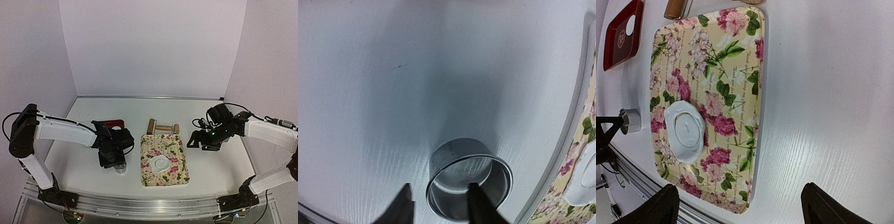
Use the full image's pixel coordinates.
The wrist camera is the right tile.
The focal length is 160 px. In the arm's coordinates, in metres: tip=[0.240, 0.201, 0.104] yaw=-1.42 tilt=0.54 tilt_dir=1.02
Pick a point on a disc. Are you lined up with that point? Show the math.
Disc: pixel (689, 133)
Spot straight below the gripper: (780, 143)
Error right in the image ≈ -0.135 m
Error up in the image ≈ 0.001 m
Image right, in the arm's axes = (cos(yaw), sin(yaw)) = (cos(-1.42), sin(-1.42)) = (0.150, -0.989)
Image up, in the arm's axes = (-sin(yaw), cos(yaw)) = (0.989, 0.150)
Move = error right × image right + error up × image up = -0.135 × (0.150, -0.989) + 0.001 × (0.989, 0.150) = (-0.019, 0.134) m
Goal = tip + move = (0.240, 0.201) + (-0.019, 0.134) = (0.221, 0.335) m
Length of the move = √((-0.019)² + 0.134²) = 0.135 m
Lined up (within 0.02 m)? 0.135 ≥ 0.02, so no
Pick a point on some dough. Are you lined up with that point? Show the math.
Dough: pixel (673, 111)
Spot straight below the gripper: (780, 143)
Error right in the image ≈ -0.173 m
Error up in the image ≈ 0.033 m
Image right, in the arm's axes = (cos(yaw), sin(yaw)) = (cos(-1.42), sin(-1.42)) = (0.150, -0.989)
Image up, in the arm's axes = (-sin(yaw), cos(yaw)) = (0.989, 0.150)
Move = error right × image right + error up × image up = -0.173 × (0.150, -0.989) + 0.033 × (0.989, 0.150) = (0.007, 0.176) m
Goal = tip + move = (0.240, 0.201) + (0.007, 0.176) = (0.247, 0.377) m
Length of the move = √(0.007² + 0.176²) = 0.176 m
Lined up (within 0.02 m)? 0.176 ≥ 0.02, so no
